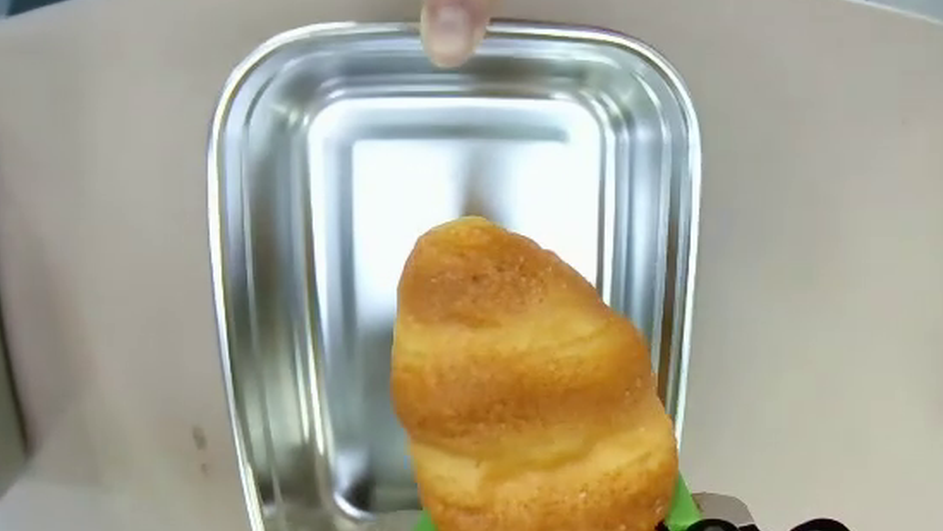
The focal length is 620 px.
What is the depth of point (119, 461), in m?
0.224
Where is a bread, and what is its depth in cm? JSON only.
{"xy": [531, 411], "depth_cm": 10.0}
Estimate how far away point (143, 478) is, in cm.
22.7
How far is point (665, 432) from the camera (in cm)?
10.8
